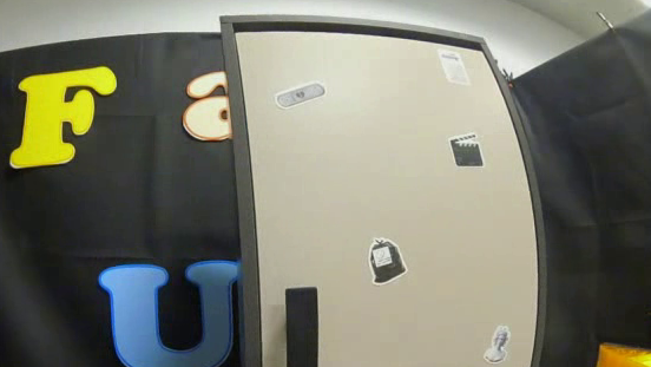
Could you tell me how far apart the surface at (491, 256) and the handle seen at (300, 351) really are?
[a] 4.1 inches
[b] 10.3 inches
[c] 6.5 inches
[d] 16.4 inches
b
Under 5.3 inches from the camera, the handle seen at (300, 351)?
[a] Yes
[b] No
b
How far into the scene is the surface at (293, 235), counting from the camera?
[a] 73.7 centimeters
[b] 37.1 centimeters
b
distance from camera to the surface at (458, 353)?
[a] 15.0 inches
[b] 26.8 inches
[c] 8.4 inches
a
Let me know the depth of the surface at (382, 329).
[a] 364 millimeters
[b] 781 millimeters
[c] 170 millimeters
a
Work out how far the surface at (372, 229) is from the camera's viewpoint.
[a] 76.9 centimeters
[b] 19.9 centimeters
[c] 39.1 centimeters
c
